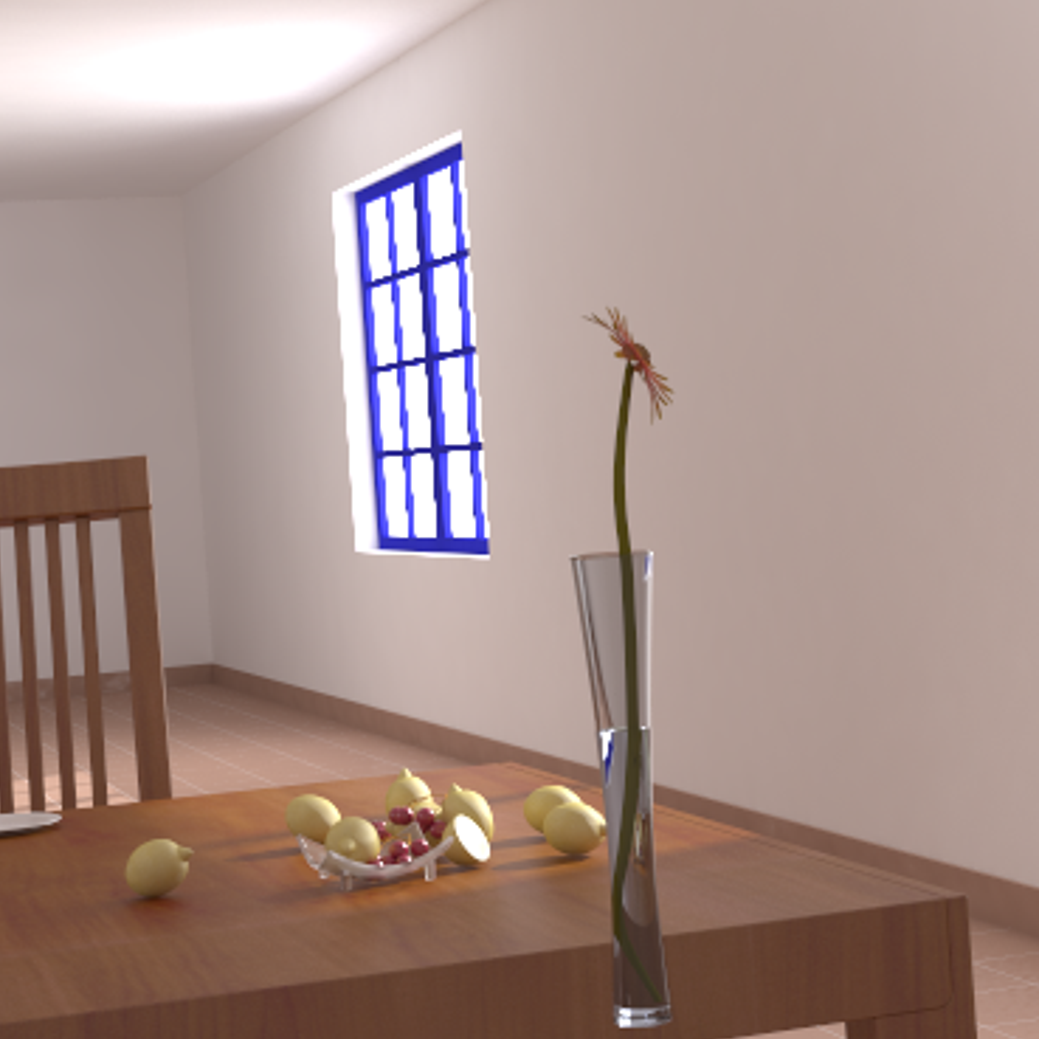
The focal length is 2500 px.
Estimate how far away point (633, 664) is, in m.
1.238
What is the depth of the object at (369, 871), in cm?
177.3
